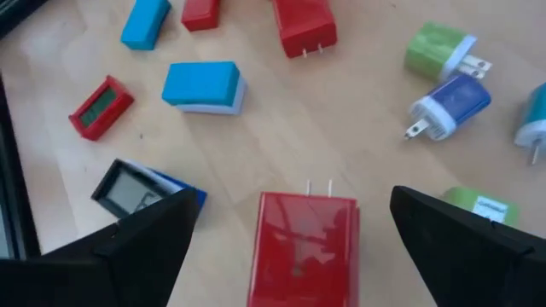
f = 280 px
How far left/right, up/down and in/out from the fingertips is the red plug block @ 305,24 in mm? Reply in plain English. -> 15mm right, 75mm up and 147mm forward to get there.
